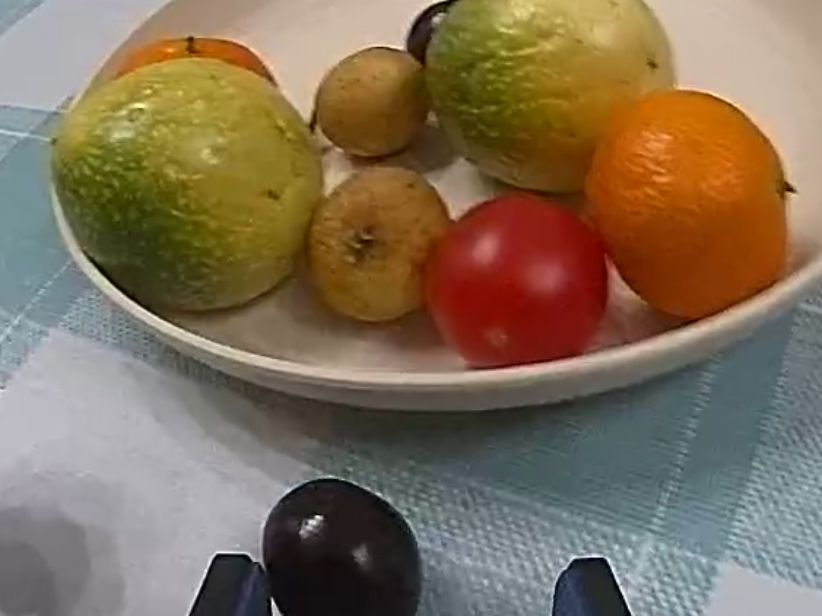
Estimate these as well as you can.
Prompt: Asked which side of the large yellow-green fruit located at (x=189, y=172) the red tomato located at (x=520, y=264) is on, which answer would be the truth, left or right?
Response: Right.

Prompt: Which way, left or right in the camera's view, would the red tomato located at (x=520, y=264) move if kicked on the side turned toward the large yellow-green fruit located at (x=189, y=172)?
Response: Right.

